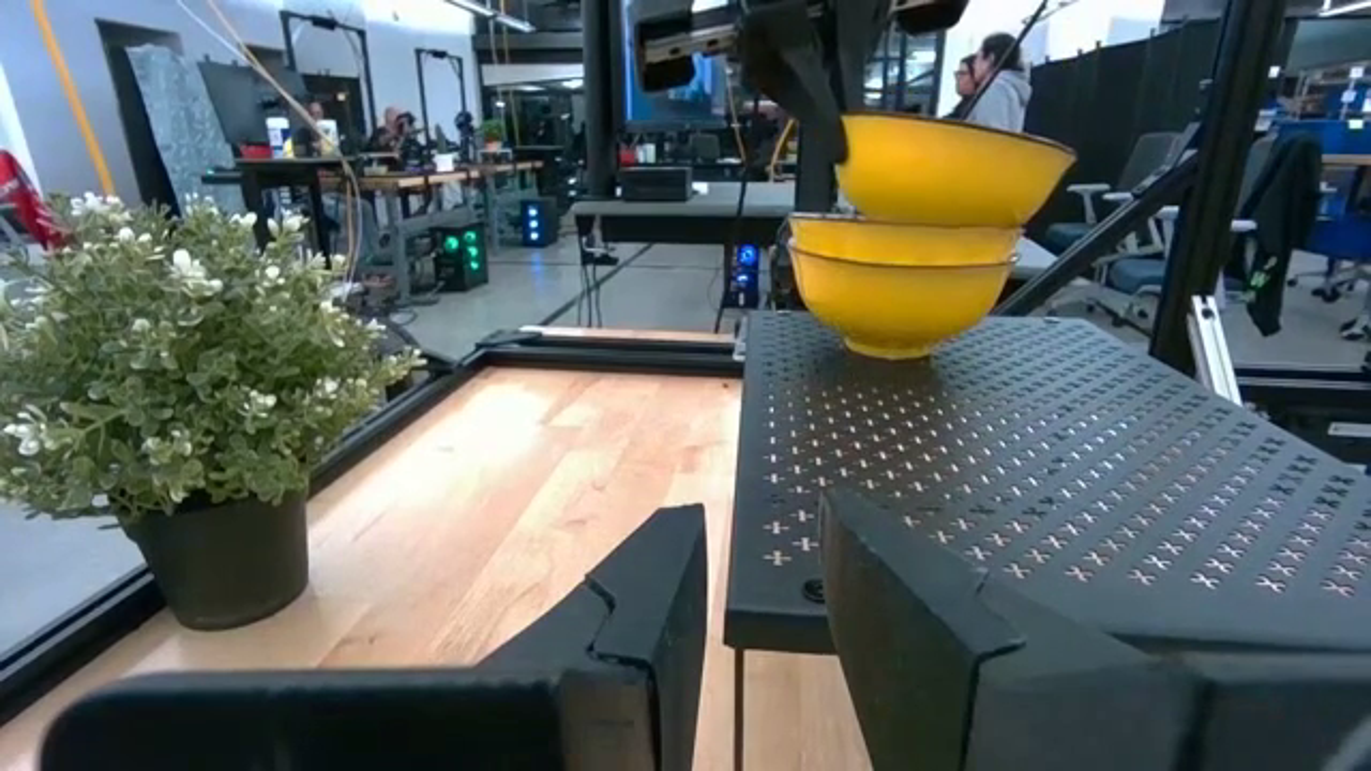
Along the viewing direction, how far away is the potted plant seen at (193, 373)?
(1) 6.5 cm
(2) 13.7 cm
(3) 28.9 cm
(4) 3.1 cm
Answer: (3) 28.9 cm
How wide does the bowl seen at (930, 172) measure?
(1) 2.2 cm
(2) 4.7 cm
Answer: (2) 4.7 cm
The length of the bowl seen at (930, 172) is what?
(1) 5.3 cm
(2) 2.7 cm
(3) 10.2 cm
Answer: (3) 10.2 cm
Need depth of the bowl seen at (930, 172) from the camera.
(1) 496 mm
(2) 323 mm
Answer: (2) 323 mm
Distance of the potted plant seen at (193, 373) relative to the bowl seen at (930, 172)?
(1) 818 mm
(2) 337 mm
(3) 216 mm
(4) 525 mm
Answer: (2) 337 mm
